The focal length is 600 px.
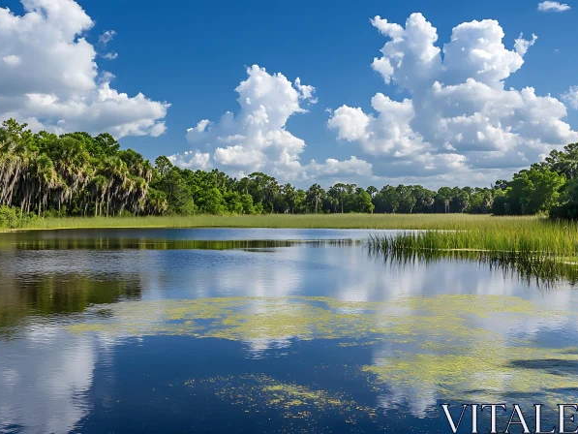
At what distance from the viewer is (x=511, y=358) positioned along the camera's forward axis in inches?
325

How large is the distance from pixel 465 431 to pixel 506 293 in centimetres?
1023

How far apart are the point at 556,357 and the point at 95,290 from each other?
11109mm

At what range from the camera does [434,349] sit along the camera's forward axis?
896cm

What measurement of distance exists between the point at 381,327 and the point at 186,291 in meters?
6.43

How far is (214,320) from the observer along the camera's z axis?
11322 millimetres

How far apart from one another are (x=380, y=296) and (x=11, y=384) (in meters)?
9.25

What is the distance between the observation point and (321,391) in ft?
22.1

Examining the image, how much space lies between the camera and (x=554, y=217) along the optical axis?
44645mm

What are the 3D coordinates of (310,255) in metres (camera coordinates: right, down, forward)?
(0.99, 1.77, 27.70)

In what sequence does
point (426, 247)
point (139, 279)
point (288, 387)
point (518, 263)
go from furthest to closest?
1. point (426, 247)
2. point (518, 263)
3. point (139, 279)
4. point (288, 387)

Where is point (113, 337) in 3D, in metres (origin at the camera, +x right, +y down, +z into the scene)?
(-2.77, 1.91, 9.63)

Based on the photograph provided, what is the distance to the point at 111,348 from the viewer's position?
8891mm

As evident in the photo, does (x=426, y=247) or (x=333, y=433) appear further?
(x=426, y=247)

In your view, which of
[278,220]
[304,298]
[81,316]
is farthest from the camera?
[278,220]

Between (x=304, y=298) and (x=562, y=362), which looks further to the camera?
(x=304, y=298)

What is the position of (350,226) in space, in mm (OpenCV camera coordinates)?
(6338, 943, 61140)

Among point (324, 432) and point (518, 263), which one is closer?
point (324, 432)

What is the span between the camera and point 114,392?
667 cm

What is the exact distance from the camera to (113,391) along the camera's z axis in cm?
670

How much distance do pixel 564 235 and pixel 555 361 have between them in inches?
647

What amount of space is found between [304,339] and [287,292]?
572 cm

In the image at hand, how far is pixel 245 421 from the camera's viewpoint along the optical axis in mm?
5767
